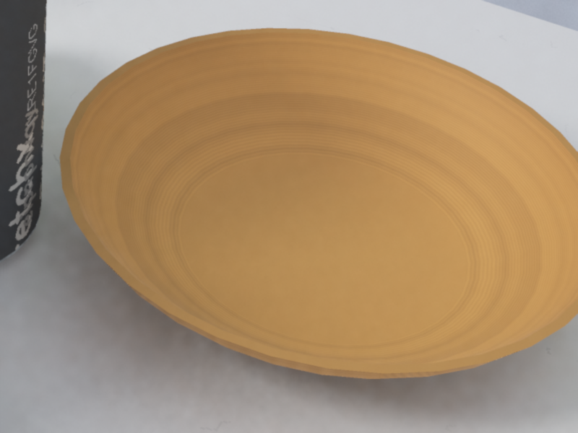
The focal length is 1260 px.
Input: Distance of the point at (272, 97) relative to the bowl near (329, 201)? Report lengths in cm.
Output: 5 centimeters
Input: Quick check: how far is the point at (162, 109) from the point at (30, 49)? Report lengths in cm.
Output: 9 centimeters
Input: Which object lies further away from the lens, the point at (465, 312) or the point at (364, 28)?
Output: The point at (364, 28)
Input: What is the depth value of the bowl near (329, 201)? Report lengths in cm.
Output: 41 centimeters
